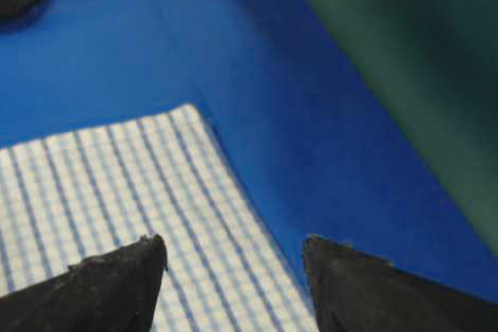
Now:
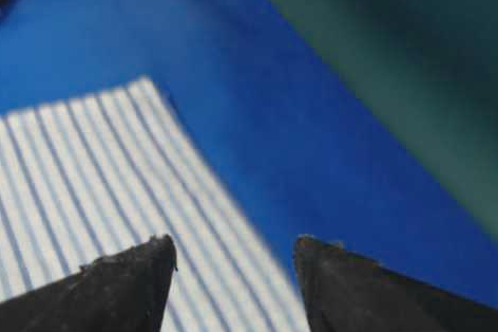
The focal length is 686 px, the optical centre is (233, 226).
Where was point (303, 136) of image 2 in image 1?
[349, 180]
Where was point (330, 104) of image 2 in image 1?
[377, 143]
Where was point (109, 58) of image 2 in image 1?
[149, 74]
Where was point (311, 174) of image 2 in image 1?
[357, 225]
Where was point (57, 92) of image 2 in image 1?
[96, 110]
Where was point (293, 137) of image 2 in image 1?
[339, 180]
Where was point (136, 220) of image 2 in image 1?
[178, 267]
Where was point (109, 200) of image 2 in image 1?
hidden
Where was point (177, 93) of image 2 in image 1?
[220, 120]
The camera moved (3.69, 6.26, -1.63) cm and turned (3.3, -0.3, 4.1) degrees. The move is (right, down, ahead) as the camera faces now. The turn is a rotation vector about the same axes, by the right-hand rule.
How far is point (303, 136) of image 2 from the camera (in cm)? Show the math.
In image 1: (349, 180)
Lens distortion: small
Corrected for the turn = (349, 180) rotated by (-3.3, 0.3, -4.1) degrees = (350, 211)
Disparity in y = 211 - 136 = 75 px
Pixels from centre = 211 - 226 = -15 px
Depth = (focal length · move down - pixels from centre · move ahead) / disparity = (686 · 6.26 - (-15) · (-1.63)) / 75 = (4294.36 - 24.45) / 75 = 4269.91 / 75 = 56.9 cm
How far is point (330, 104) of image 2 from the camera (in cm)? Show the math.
In image 1: (377, 143)
Lens distortion: small
Corrected for the turn = (377, 143) rotated by (-3.3, 0.3, -4.1) degrees = (375, 173)
Disparity in y = 173 - 104 = 69 px
Pixels from centre = 173 - 226 = -53 px
Depth = (focal length · move down - pixels from centre · move ahead) / disparity = (686 · 6.26 - (-53) · (-1.63)) / 69 = (4294.36 - 86.39) / 69 = 4207.97 / 69 = 61.0 cm
